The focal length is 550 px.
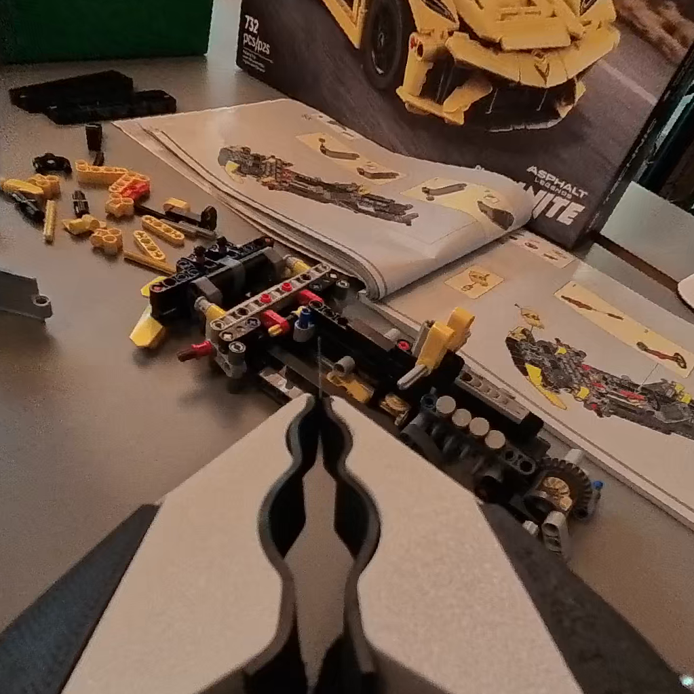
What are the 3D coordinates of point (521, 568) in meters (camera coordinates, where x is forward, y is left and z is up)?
(0.078, -0.026, -0.034)

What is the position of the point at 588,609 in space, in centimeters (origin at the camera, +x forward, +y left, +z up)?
(7.2, -3.4, -3.7)

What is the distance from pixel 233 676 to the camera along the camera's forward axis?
0.06m

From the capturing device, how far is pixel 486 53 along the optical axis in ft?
1.51

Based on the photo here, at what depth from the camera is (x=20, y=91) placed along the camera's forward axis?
44.0 centimetres

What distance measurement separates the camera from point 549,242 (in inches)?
18.62

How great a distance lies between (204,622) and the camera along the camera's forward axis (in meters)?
0.07

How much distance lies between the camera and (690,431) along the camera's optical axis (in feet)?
1.02

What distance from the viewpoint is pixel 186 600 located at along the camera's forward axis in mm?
71

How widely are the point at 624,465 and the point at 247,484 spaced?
24.5 centimetres

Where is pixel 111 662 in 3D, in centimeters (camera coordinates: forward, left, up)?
(6.1, 3.0, -4.0)

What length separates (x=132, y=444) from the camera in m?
0.22

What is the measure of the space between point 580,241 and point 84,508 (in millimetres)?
424

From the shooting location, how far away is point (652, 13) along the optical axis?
39.5 cm
